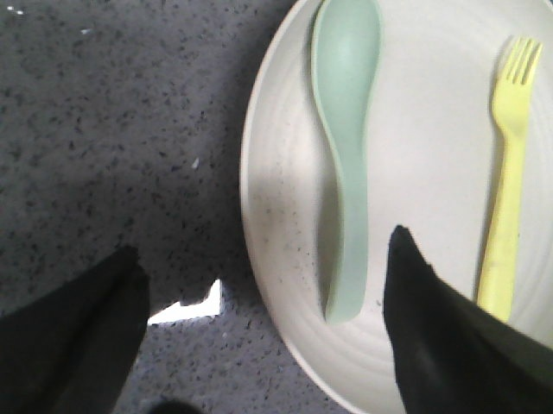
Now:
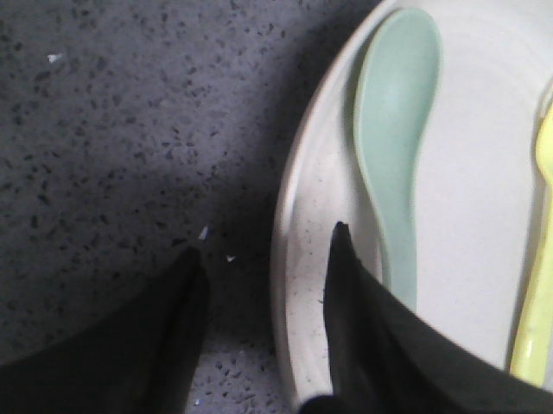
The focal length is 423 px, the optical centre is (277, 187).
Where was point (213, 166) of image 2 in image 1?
[197, 111]
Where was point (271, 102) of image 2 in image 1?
[243, 62]
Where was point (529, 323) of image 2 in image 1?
[492, 258]
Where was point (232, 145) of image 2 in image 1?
[211, 95]
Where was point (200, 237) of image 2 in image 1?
[187, 165]
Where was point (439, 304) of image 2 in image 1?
hidden
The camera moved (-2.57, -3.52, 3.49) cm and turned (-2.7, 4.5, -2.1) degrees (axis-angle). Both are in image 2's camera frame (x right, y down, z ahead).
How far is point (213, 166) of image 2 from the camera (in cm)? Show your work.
Same point in image 1: (197, 111)
Lens distortion: small
Without the rotation = (197, 111) rotated by (2.7, -4.5, 2.1) degrees = (164, 85)
Shift in y = 85 − 166 = -81 px
Pixels from centre = 85 − 187 = -102 px
Depth = (focal length × move down − pixels from centre × move ahead) / shift = (423 × (-3.52) − (-102) × 3.49) / (-81) = (-1488.96 − (-355.98)) / (-81) = -1132.98 / (-81) = 14.0 cm
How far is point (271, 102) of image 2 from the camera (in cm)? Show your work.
Same point in image 1: (243, 62)
Lens distortion: small
Without the rotation = (243, 62) rotated by (2.7, -4.5, 2.1) degrees = (214, 37)
Shift in y = 37 − 102 = -65 px
Pixels from centre = 37 − 187 = -150 px
Depth = (focal length × move down − pixels from centre × move ahead) / shift = (423 × (-3.52) − (-150) × 3.49) / (-65) = (-1488.96 − (-523.5)) / (-65) = -965.46 / (-65) = 14.9 cm
